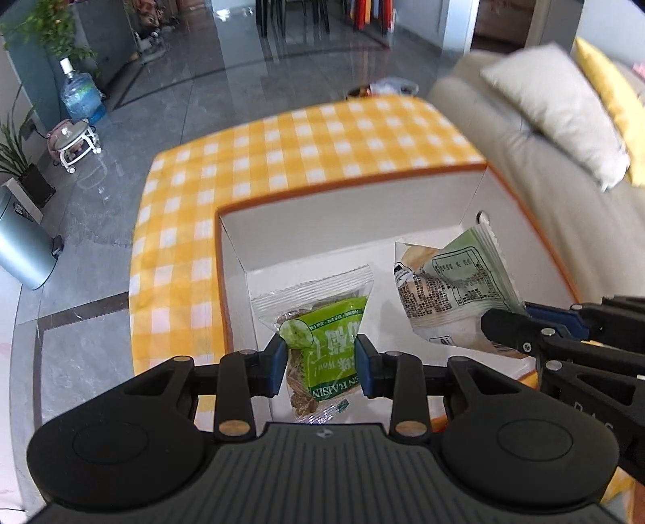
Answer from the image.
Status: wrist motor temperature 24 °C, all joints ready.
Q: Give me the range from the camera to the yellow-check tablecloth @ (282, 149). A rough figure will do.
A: about 0.5 m
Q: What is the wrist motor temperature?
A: 24 °C
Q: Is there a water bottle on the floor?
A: Yes, a large blue water bottle is on the floor.
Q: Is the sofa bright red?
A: No, the sofa is beige.
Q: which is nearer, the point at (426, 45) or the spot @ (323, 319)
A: the spot @ (323, 319)
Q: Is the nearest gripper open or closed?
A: The nearest gripper is open.
